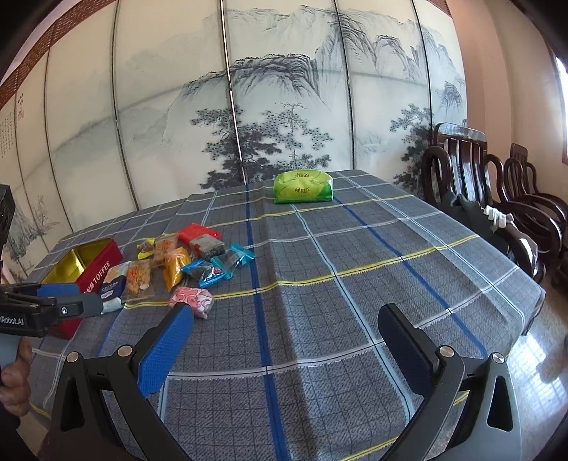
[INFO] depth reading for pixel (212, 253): 13 inches
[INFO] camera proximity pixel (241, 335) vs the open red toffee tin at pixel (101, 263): pixel (241, 335)
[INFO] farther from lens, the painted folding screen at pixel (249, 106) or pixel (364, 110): pixel (364, 110)
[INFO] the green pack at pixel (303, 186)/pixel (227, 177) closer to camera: the green pack at pixel (303, 186)
